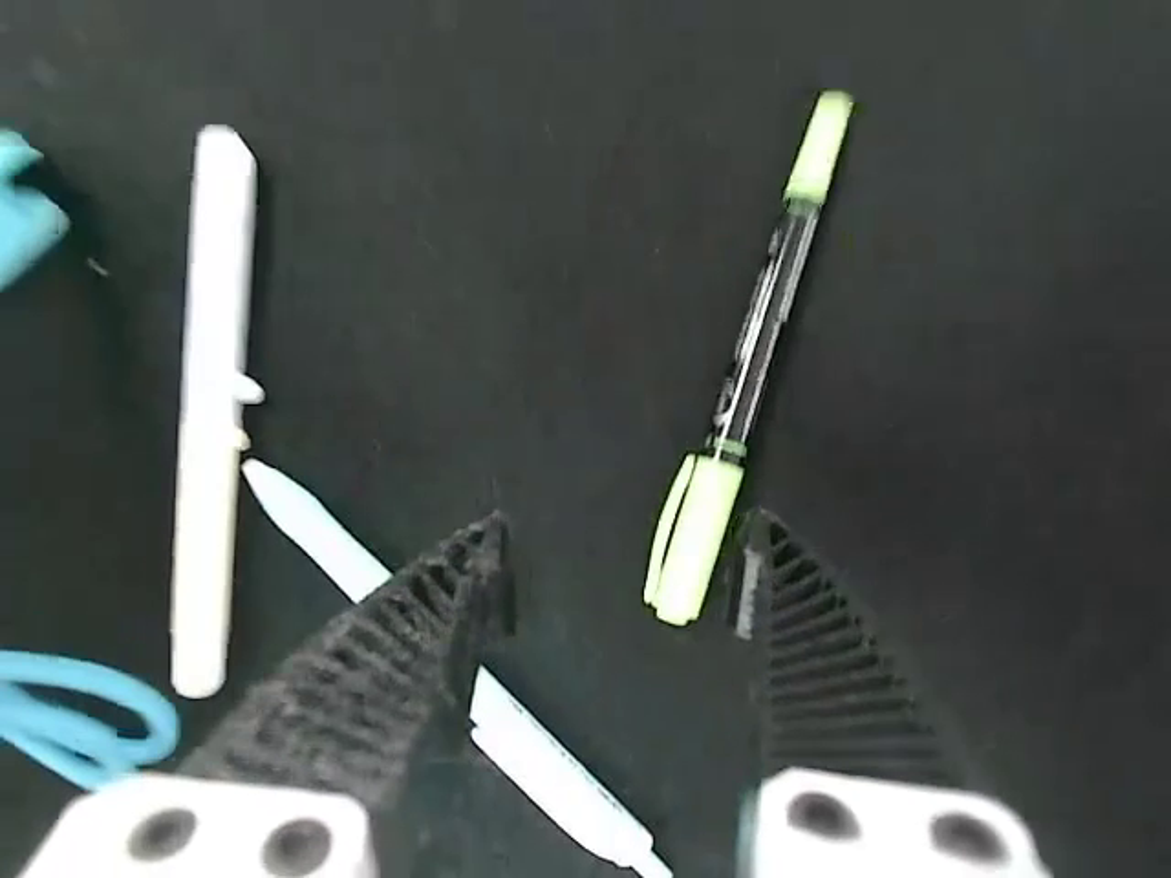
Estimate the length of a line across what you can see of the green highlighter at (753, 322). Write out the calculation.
Physical span ≈ 14.2 cm
Endpoints: (664, 620), (822, 93)
Span in pixels = √((822 - 664)² + (620 - 93)²) = 550 px
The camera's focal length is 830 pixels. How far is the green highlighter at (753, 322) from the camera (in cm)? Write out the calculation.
Depth = focal length × physical span / span in pixels = 830 × 14.2 / 550 = 21.4 cm
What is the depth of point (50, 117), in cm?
22.2
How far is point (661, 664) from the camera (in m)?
0.213
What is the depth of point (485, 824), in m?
0.211
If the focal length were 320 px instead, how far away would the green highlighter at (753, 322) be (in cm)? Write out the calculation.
Depth = focal length × physical span / span in pixels = 320 × 14.2 / 550 = 8.3 cm
